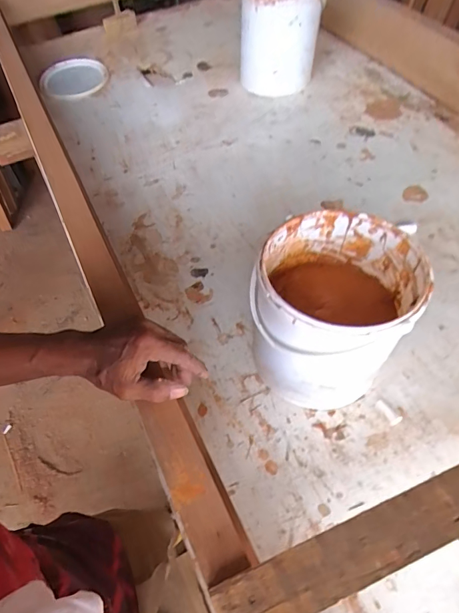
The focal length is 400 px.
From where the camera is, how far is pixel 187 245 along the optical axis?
739 mm

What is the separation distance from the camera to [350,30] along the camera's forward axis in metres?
1.15

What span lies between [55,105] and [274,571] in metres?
1.10

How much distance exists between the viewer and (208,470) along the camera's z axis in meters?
0.40

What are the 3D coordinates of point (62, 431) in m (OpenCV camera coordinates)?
(-0.614, 0.459, 1.387)

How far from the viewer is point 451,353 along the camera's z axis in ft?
2.00

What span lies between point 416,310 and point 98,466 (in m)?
1.23

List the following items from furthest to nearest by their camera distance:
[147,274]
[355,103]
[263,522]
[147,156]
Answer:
[355,103]
[147,156]
[147,274]
[263,522]

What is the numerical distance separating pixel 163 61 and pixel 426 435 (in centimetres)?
114.4

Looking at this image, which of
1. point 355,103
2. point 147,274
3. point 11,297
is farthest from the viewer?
point 11,297

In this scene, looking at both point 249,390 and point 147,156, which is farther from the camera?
point 147,156

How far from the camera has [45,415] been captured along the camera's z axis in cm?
142.0

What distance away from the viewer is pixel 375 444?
0.53m

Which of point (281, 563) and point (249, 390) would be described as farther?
point (249, 390)

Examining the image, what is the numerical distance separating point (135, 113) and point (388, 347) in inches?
35.86

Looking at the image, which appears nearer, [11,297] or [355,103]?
[355,103]

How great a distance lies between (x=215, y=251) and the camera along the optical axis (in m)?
0.73

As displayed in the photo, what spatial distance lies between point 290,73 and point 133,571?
105.1 centimetres

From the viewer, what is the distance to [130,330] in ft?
1.45

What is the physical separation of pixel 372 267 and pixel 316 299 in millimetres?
82

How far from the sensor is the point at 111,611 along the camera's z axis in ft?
1.45

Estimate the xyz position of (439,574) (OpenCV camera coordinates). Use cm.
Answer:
(22.8, 29.3, 43.8)

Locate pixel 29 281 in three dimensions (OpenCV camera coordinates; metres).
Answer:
(-0.922, -0.112, 1.793)
